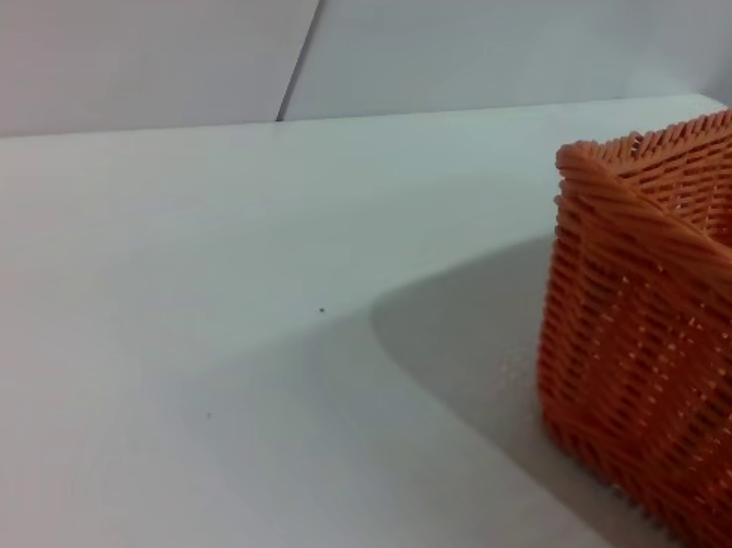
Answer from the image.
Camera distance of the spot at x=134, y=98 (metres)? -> Around 0.398 m
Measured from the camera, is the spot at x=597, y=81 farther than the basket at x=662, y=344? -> Yes
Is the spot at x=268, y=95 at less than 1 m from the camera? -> Yes
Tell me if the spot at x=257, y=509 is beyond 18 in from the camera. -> No
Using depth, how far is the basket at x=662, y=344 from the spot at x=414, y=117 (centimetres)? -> Around 30.7 cm
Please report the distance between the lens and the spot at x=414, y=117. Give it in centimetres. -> Around 55.8 cm
